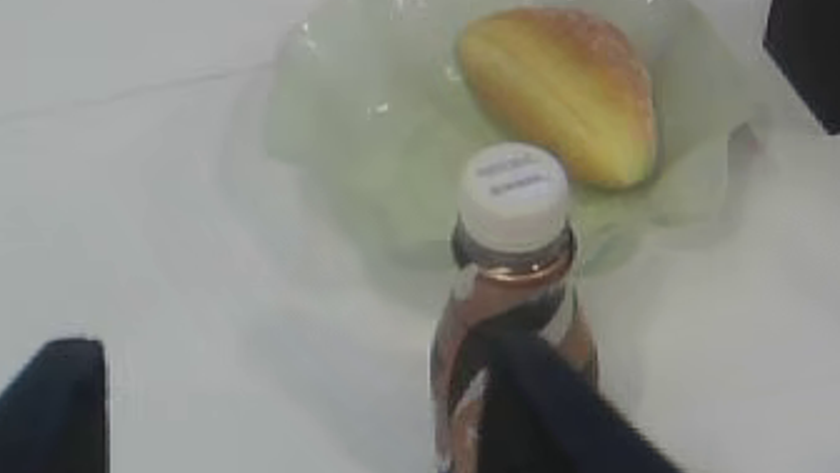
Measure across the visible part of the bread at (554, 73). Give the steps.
True size ≈ 10.0 cm
Opposite edges: (479, 20), (656, 147)
Size in the image = √((656 - 479)² + (147 - 20)²) = 218 px
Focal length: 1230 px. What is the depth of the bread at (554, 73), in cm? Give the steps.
Depth = focal length · true size / size in the image = 1230 · 10.0 / 218 = 56.4 cm
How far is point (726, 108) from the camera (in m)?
0.532
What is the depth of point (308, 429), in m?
0.492
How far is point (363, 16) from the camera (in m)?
0.618
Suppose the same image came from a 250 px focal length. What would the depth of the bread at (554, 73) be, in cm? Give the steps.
Depth = focal length · true size / size in the image = 250 · 10.0 / 218 = 11.5 cm
